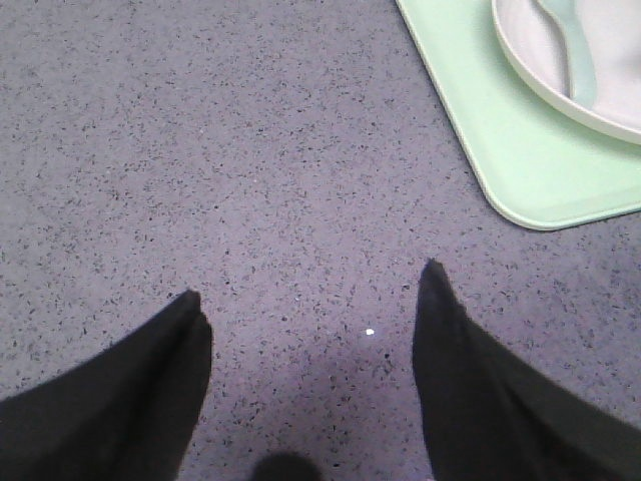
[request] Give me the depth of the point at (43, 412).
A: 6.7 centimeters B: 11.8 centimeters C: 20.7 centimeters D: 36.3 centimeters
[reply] A
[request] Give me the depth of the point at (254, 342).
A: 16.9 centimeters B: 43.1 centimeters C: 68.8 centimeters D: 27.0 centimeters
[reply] D
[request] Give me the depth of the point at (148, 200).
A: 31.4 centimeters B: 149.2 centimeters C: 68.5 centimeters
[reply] A
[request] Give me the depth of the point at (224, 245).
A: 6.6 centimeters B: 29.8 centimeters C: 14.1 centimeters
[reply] B
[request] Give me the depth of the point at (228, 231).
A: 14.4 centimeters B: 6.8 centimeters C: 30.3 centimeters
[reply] C
